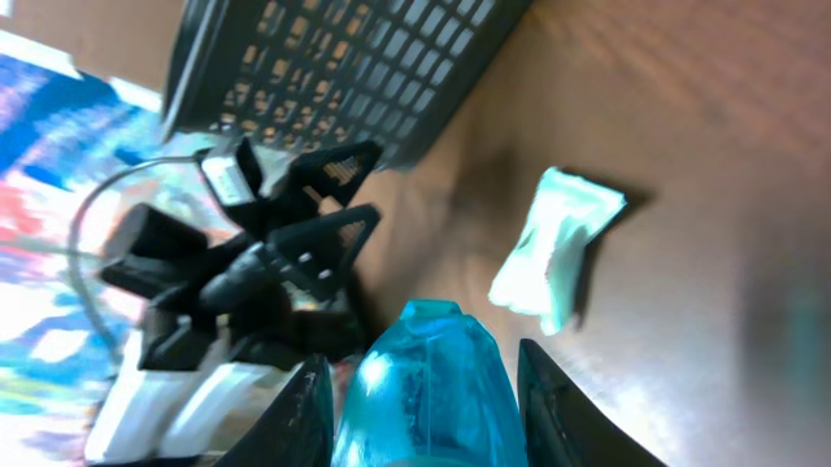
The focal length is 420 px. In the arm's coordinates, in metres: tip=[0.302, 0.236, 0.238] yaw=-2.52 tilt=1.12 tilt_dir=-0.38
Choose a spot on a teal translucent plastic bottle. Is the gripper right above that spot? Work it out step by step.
Teal translucent plastic bottle: at (431, 413)
Where the gripper would land: (724, 411)
Gap right in the image ~ 0.020 m (measured parallel to the ground, though from here the point appears left of the landing spot)
Gap up in the image ~ -0.007 m
Image right, in the arm's axes = (cos(yaw), sin(yaw)) = (cos(-2.52), sin(-2.52)) = (-0.813, -0.582)
Image up, in the arm's axes = (-sin(yaw), cos(yaw)) = (0.582, -0.813)
Move = gap right * image right + gap up * image up = 0.020 * (-0.813, -0.582) + (-0.007) * (0.582, -0.813) = (-0.020, -0.006) m
New position = tip + move = (0.302, 0.236) + (-0.020, -0.006) = (0.282, 0.230) m
Length of the move = sqrt((-0.020)**2 + (-0.006)**2) = 0.021 m
Lined up (within 0.02 m)? 0.021 >= 0.02, so no
